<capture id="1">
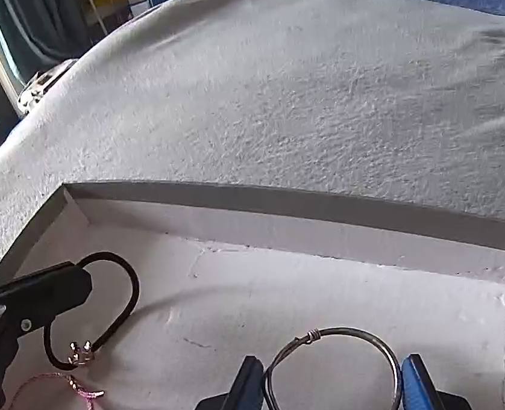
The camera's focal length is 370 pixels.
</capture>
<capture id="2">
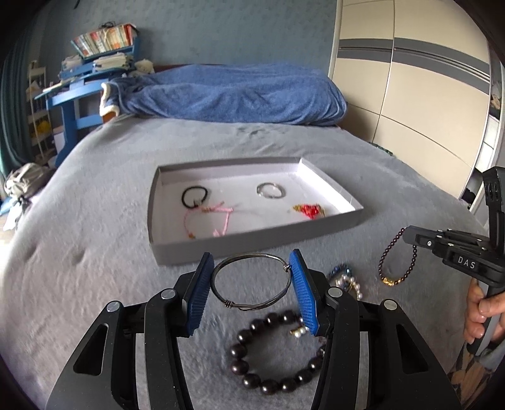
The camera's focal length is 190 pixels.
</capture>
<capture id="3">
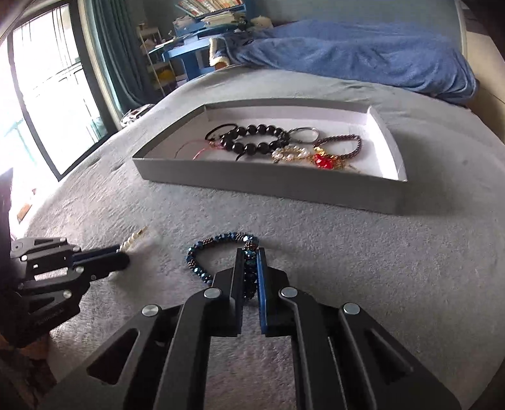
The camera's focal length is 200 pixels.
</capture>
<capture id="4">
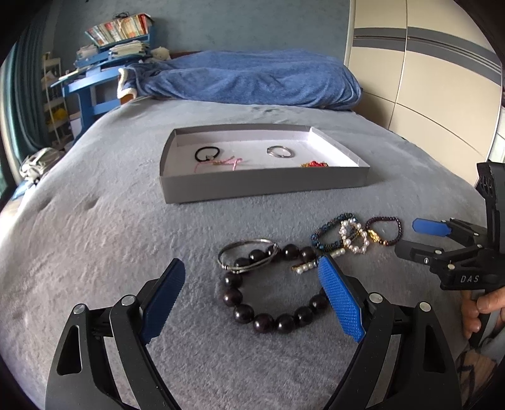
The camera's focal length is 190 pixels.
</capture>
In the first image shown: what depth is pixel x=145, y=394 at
about 5.5 inches

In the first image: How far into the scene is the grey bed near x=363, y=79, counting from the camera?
about 11.7 inches

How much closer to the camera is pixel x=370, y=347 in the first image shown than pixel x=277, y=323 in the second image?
0.9 inches

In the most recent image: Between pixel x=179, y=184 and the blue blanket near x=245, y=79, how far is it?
about 36.2 inches

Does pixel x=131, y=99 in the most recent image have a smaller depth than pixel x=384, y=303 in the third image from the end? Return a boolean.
false

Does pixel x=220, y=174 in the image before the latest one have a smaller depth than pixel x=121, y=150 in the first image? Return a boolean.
true

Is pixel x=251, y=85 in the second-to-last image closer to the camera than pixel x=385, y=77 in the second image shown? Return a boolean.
true

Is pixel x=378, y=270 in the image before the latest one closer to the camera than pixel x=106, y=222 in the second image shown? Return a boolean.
true

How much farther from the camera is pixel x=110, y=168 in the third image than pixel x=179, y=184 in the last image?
4.1 inches

